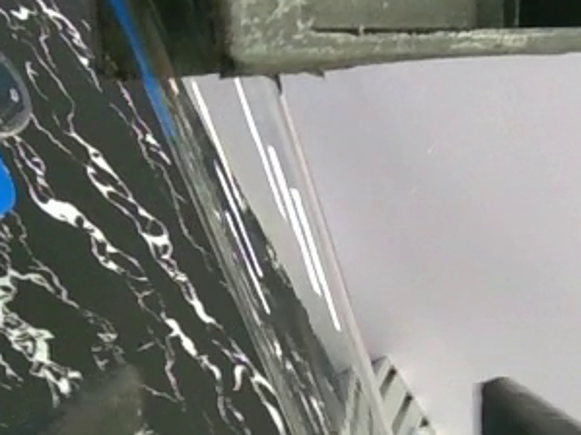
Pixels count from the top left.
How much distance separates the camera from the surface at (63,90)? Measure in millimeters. 516 millimeters, roughly.
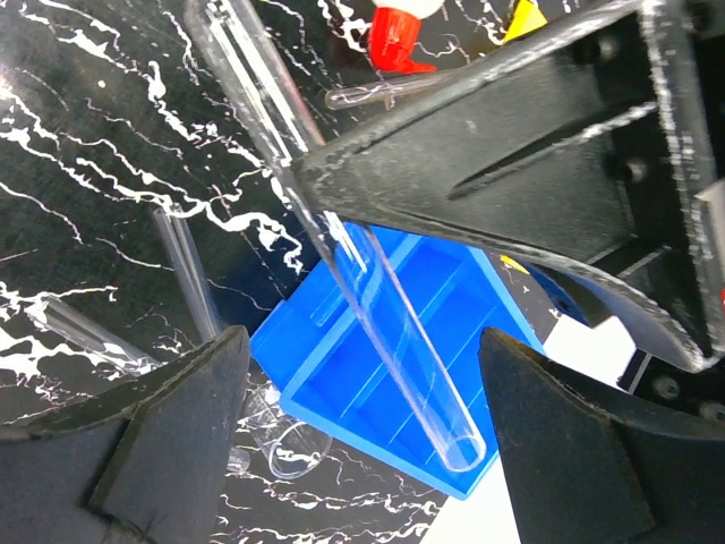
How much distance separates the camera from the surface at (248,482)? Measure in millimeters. 439 millimeters, roughly.
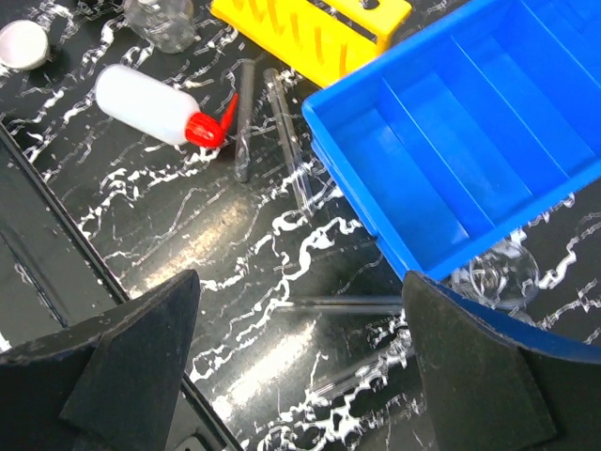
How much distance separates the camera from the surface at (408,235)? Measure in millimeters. 387 millimeters, roughly.
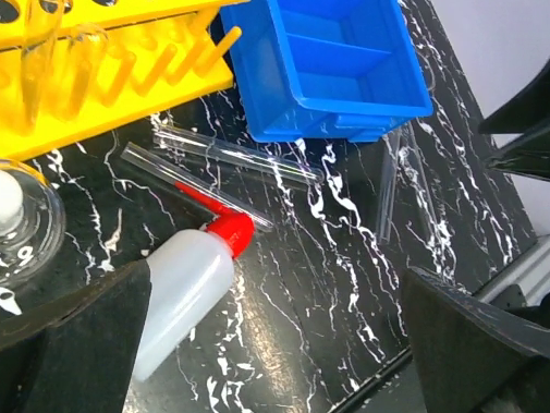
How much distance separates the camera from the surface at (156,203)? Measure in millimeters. 354 millimeters, roughly.
